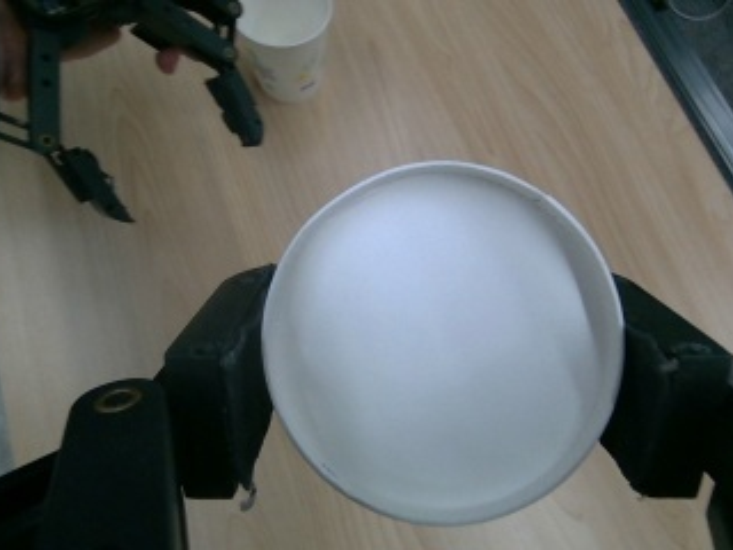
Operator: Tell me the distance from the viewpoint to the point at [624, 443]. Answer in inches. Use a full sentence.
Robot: Looking through the camera, the point at [624, 443] is about 2.9 inches away.
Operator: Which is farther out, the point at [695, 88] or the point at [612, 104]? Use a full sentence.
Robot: Between the point at [695, 88] and the point at [612, 104], the one lying at greater depth is the point at [695, 88].
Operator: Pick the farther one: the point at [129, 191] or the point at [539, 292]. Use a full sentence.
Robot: Of the point at [129, 191] and the point at [539, 292], the camera is farther from the point at [129, 191].
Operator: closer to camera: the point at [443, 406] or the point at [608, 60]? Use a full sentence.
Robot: Between the point at [608, 60] and the point at [443, 406], the nearer to the camera turns out to be the point at [443, 406].
